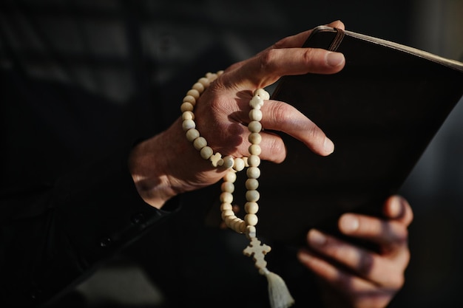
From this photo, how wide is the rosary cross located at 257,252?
2.0cm

